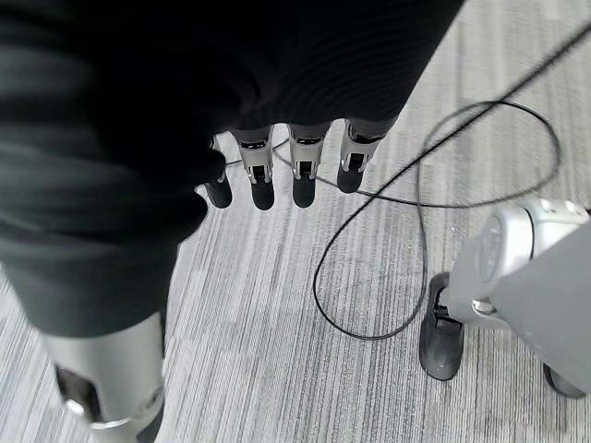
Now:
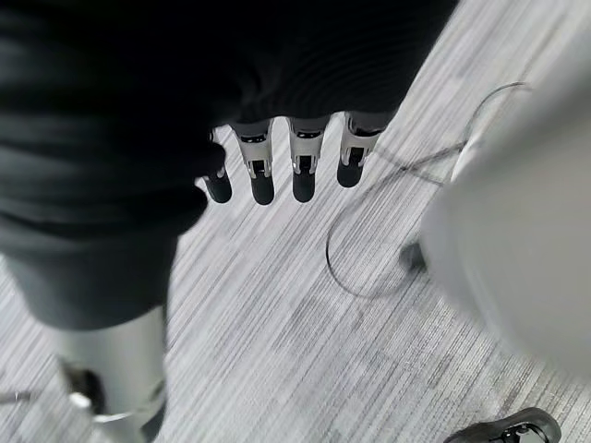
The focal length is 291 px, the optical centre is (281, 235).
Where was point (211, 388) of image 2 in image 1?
out of view
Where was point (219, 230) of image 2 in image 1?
[238, 343]
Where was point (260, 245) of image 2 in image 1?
[298, 342]
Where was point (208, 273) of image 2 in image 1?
[246, 403]
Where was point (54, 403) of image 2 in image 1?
out of view
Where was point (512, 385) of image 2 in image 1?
out of view
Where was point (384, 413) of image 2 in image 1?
out of view
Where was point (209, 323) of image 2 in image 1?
out of view
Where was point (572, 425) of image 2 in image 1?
out of view
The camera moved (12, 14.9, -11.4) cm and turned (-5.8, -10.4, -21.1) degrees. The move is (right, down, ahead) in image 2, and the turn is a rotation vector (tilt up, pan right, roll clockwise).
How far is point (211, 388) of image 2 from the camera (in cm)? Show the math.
In image 1: out of view, so can't triangulate
Depth by eye ≈ 67.5 cm
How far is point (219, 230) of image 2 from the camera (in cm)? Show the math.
In image 1: (238, 343)
Lens distortion: small
Corrected for the turn = (238, 343) rotated by (5.8, 10.4, 21.1) degrees = (262, 297)
Shift in y = 297 - 230 = 67 px
Pixels from centre = 297 - 235 = 62 px
Depth = (focal length · move down - pixels from centre · move ahead) / shift = (291 · 14.9 - 62 · (-11.4)) / 67 = (4335.9 - (-706.8)) / 67 = 5042.7 / 67 = 75.3 cm
